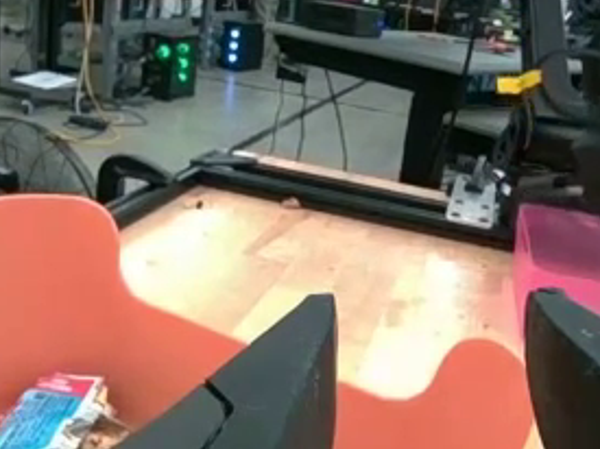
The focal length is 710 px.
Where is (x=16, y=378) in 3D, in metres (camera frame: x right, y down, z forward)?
(-0.146, 0.079, 0.384)

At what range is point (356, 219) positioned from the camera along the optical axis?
0.781 meters

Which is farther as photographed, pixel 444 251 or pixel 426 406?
pixel 444 251

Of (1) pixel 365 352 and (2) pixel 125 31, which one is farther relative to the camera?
(2) pixel 125 31

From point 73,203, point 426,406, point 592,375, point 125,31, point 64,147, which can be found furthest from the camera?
point 125,31

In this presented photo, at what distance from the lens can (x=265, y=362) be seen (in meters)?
0.081

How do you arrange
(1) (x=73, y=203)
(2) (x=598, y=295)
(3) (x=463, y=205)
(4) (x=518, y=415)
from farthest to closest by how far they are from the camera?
(3) (x=463, y=205), (2) (x=598, y=295), (1) (x=73, y=203), (4) (x=518, y=415)

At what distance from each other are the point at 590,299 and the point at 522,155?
22.9cm

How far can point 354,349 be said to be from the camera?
522 mm

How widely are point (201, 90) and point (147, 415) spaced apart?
485.1cm

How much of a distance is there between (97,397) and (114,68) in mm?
4388

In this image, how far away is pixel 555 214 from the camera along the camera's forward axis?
2.198 feet

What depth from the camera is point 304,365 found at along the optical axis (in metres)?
0.080

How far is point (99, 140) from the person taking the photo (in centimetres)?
363.4

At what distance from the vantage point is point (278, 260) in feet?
2.145

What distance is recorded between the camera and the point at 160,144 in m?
3.729

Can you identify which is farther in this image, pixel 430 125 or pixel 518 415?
pixel 430 125

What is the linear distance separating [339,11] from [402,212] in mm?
622

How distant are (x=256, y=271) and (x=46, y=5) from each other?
4326 millimetres

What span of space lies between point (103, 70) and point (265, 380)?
4680 millimetres

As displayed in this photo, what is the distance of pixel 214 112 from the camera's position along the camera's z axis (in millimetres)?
4569

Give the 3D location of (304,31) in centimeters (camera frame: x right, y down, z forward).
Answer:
(1.0, -35.9, 130.2)

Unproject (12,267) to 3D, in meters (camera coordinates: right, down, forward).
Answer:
(-0.144, 0.021, 0.370)
